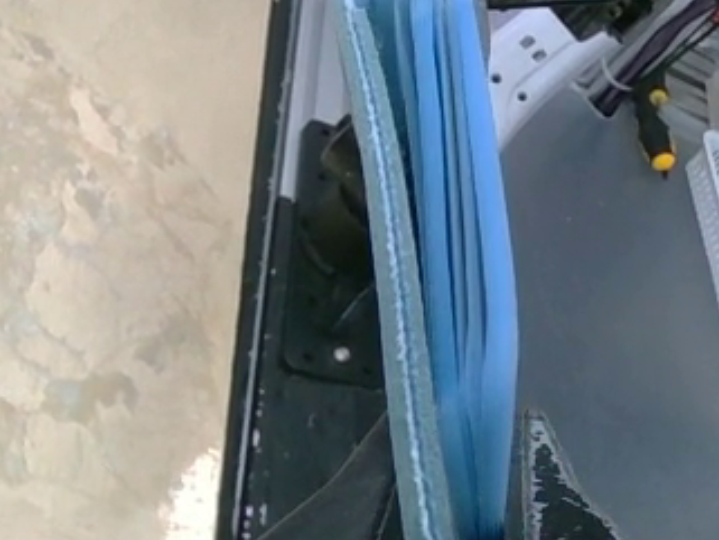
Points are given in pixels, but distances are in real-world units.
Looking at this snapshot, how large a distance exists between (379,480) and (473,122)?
0.04 meters

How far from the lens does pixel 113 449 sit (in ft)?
1.76

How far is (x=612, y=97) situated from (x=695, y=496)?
0.38m

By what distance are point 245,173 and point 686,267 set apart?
40.3 cm

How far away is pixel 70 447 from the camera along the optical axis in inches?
20.78

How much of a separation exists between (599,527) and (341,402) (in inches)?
20.34

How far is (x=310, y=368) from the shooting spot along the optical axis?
0.60 m

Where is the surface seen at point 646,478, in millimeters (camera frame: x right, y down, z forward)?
(211, 153, 683)

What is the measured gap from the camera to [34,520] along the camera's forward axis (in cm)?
50.2

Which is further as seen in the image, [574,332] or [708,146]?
[708,146]

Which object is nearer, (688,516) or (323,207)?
(323,207)

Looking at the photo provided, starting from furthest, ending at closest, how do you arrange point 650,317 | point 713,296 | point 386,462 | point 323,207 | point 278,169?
1. point 713,296
2. point 650,317
3. point 278,169
4. point 323,207
5. point 386,462

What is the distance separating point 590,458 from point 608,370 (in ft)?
0.27

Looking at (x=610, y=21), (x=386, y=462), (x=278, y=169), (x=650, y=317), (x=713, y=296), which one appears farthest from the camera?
(x=713, y=296)

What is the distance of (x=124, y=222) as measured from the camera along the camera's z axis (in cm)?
60.9

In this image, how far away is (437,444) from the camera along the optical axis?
0.09m

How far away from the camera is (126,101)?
2.147ft

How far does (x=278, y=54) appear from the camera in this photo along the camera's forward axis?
73.8 centimetres

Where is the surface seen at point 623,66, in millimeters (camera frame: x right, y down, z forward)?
(235, -181, 827)

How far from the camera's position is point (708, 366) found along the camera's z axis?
77.4 cm

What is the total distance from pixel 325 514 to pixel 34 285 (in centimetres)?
49.6

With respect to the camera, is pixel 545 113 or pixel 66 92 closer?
pixel 66 92

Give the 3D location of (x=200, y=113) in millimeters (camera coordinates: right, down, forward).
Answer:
(-104, -106, 679)
